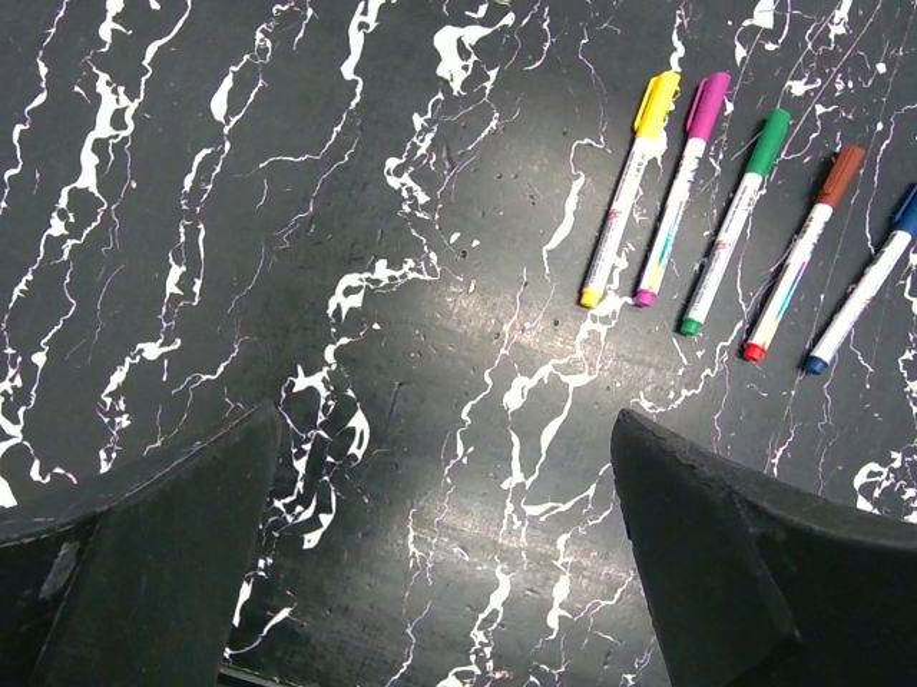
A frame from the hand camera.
Q1. If you want to line up with the blue pen, is it a left or a right move?
A1. right

Q2. What's the approach-axis offset to the blue cap at (817, 365) from the fingertips?
A2. 11.5 cm

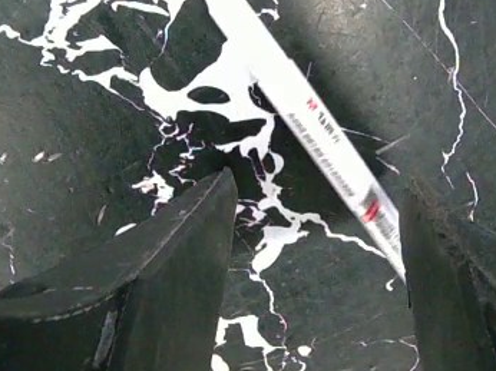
Q3. What's the approach-axis offset to the white pen from the fingertips?
A3. 1.1 cm

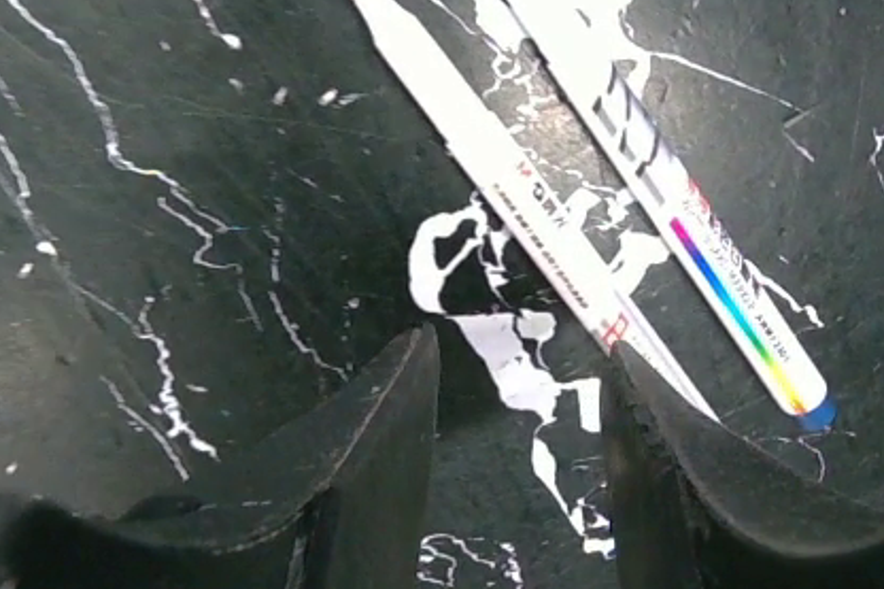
Q4. What's the approach-axis offset to the white pen at (513, 186) from the fingertips?
A4. 2.1 cm

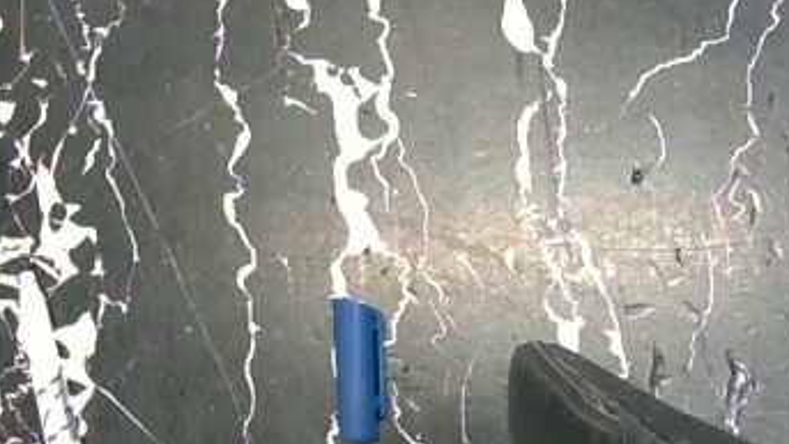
Q5. What's the approach-axis offset to the small blue pen cap at (362, 369) from the fingertips?
A5. 5.9 cm

